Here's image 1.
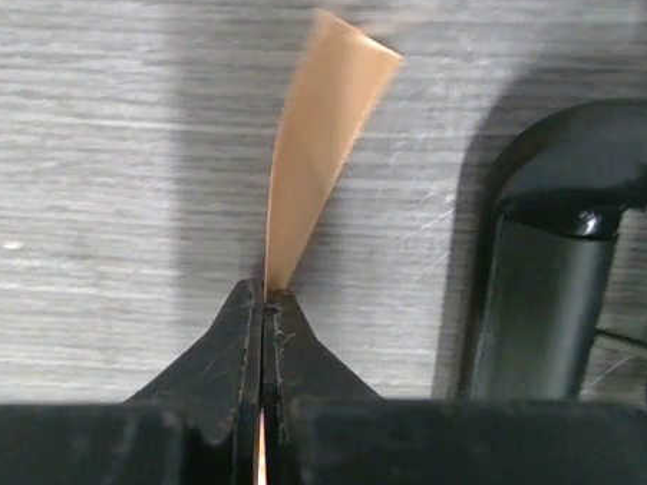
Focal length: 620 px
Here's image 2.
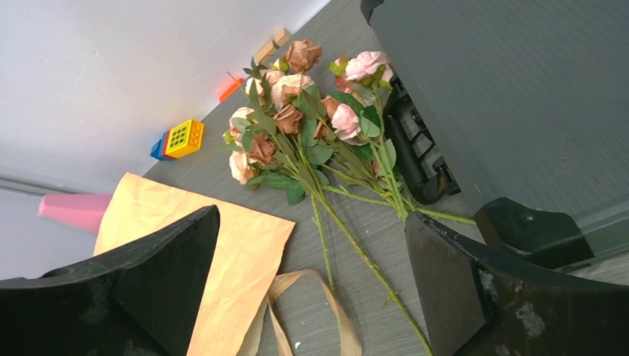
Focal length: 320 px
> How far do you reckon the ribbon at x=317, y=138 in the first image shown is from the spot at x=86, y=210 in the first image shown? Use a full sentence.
Going straight from the ribbon at x=317, y=138 in the first image shown to the spot at x=86, y=210 in the first image shown covers 58 mm.
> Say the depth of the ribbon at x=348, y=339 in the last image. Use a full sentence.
Seen from the camera, the ribbon at x=348, y=339 in the last image lies at a depth of 355 mm.
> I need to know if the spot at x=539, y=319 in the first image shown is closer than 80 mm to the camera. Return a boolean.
false
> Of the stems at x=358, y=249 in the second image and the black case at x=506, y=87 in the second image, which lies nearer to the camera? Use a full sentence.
Comparing the stems at x=358, y=249 in the second image with the black case at x=506, y=87 in the second image, the nearer to the camera is the black case.
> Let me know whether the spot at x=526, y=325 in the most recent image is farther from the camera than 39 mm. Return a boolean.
true
